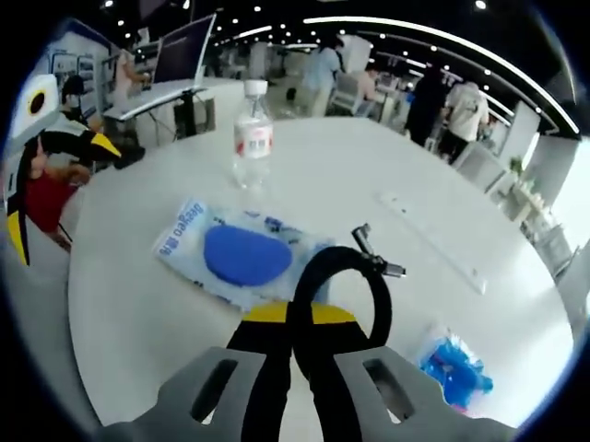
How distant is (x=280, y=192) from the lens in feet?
1.059

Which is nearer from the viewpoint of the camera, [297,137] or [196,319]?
[196,319]

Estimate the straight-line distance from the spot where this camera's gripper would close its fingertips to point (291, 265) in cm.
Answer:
9.0

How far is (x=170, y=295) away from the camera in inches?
6.67

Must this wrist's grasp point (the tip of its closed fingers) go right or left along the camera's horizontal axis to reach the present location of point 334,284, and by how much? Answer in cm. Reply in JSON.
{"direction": "right", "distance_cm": 2.9}

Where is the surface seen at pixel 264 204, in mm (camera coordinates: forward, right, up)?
(297, -53, 19)

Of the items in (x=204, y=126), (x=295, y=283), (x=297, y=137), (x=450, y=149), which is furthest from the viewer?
(x=450, y=149)

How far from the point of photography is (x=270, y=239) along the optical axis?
0.775 feet

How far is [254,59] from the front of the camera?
3492 millimetres

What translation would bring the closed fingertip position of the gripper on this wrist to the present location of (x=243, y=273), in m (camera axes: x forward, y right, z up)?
(0.071, -0.070, -0.004)

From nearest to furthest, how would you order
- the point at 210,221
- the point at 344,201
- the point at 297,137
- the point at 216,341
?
the point at 216,341 < the point at 210,221 < the point at 344,201 < the point at 297,137

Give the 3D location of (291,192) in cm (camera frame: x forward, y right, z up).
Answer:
(32.7, -1.2, 4.1)

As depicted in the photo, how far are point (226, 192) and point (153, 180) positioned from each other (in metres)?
0.174

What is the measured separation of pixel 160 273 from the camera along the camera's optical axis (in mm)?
185

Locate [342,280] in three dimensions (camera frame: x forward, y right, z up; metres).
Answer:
(0.220, 0.052, -0.074)

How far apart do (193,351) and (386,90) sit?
3.591m

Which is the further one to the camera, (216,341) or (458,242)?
(458,242)

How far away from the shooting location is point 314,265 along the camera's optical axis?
4.84 inches

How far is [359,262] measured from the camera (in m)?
0.134

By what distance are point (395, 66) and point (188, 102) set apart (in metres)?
3.176

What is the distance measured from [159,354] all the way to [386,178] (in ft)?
1.680

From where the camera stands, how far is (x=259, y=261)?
0.697ft

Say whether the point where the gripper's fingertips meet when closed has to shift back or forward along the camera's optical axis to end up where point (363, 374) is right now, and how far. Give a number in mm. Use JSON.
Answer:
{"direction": "back", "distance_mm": 82}

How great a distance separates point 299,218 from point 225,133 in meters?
0.384

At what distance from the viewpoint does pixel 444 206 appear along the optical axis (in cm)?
38.5

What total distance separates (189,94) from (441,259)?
698 millimetres

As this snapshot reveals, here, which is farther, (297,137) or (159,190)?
(297,137)
